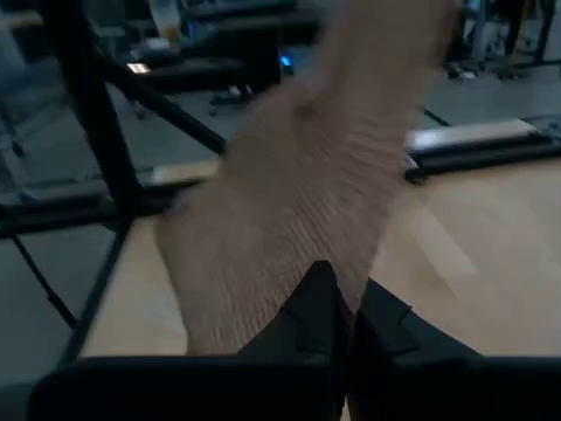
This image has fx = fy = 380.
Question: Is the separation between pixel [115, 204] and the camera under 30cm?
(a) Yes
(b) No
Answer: b

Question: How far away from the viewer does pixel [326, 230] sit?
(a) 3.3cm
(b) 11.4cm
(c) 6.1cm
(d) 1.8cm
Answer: b

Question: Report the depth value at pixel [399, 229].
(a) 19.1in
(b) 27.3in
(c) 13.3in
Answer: a

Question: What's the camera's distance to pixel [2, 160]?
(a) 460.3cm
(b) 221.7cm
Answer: b

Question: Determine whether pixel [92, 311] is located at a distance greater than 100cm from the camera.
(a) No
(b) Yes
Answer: a

